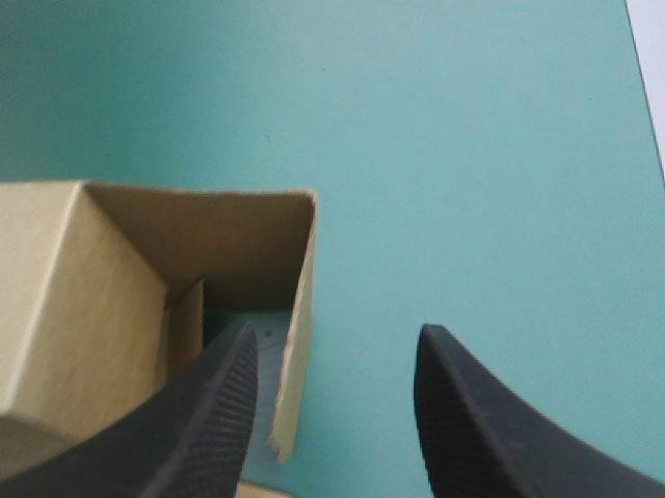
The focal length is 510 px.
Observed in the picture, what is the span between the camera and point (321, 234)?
421 mm

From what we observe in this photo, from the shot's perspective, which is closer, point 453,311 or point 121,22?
point 453,311

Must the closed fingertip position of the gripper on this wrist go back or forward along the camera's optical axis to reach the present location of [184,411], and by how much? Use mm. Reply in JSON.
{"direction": "back", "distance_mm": 42}

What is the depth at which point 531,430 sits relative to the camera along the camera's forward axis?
78 millimetres

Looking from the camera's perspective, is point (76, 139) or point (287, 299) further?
point (76, 139)

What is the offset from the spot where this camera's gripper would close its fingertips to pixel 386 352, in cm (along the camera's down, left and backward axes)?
(6.4, -4.0, -26.6)

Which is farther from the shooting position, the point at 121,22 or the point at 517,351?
the point at 121,22

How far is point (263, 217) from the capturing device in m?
0.281

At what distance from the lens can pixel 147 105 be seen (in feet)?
1.515

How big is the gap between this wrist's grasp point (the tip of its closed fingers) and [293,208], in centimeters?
15.7

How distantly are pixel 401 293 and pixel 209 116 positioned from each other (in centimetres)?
22.9

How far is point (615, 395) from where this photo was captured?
0.384m

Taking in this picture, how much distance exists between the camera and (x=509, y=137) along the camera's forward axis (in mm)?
464

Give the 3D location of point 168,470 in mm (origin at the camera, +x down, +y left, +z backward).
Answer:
(30, 20, -64)

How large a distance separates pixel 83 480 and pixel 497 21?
544 millimetres

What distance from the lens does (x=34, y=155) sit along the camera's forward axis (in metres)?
0.437

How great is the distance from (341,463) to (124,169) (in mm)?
290

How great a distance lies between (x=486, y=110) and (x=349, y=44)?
5.69 inches

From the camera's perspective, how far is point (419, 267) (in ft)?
1.359

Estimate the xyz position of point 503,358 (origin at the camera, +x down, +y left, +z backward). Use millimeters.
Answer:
(101, -130, -391)

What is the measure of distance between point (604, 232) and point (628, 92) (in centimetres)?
15.1

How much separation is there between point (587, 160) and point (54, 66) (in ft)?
1.597

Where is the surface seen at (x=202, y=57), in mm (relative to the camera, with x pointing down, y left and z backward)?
(-157, 121, -484)

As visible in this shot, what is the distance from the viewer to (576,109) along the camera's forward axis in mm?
478

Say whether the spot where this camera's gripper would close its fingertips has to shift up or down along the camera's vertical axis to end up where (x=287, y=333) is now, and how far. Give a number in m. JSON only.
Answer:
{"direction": "down", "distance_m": 0.051}
